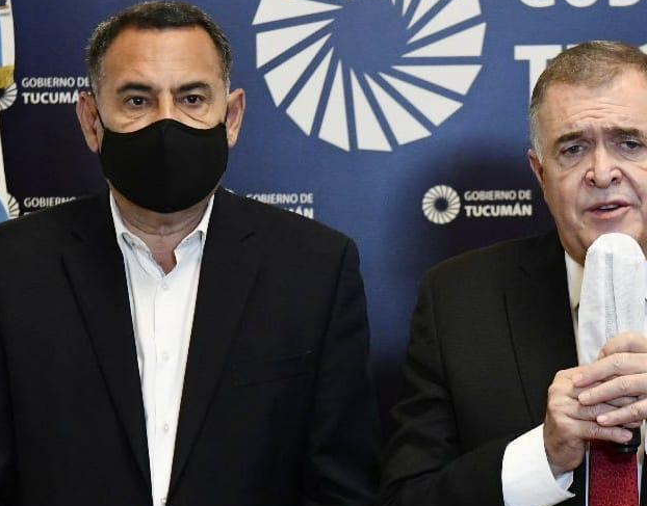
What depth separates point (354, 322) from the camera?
8.53 ft

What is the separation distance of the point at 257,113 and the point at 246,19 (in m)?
0.29

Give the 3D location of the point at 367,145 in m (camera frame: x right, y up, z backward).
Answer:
(0.14, 0.33, -4.28)

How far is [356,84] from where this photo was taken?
14.0 ft

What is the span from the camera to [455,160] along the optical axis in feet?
13.9

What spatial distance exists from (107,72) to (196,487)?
0.80 metres

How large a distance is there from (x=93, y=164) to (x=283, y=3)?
0.78m

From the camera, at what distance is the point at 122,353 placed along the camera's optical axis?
2.46 m

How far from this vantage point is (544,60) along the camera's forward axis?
423 cm

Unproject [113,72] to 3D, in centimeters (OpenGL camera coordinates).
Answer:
(-39, 34, -259)

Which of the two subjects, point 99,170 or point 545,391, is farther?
point 99,170

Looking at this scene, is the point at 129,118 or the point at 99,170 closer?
the point at 129,118

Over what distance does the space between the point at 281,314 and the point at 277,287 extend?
6 cm

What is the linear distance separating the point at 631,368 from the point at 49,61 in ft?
9.00

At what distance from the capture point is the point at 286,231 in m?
2.65

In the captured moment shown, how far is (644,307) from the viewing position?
227 centimetres

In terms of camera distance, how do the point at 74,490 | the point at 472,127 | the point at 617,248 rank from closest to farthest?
the point at 617,248, the point at 74,490, the point at 472,127

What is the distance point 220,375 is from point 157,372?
123 mm

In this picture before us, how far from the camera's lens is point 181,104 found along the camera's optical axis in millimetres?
2577

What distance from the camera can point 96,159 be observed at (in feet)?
14.2

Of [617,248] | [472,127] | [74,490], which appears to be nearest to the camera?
[617,248]

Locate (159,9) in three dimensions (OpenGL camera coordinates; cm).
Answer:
(-31, 46, -260)
